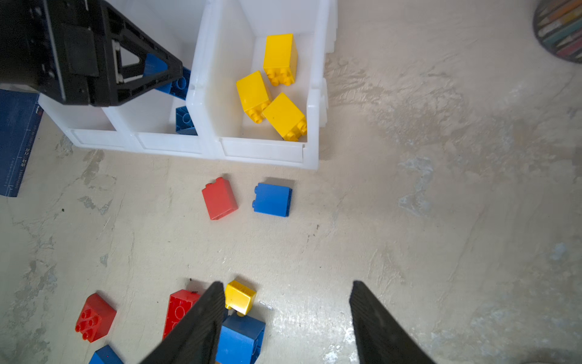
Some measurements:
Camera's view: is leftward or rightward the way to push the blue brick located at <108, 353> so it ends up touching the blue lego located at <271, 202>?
rightward
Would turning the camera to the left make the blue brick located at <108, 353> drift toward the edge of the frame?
no
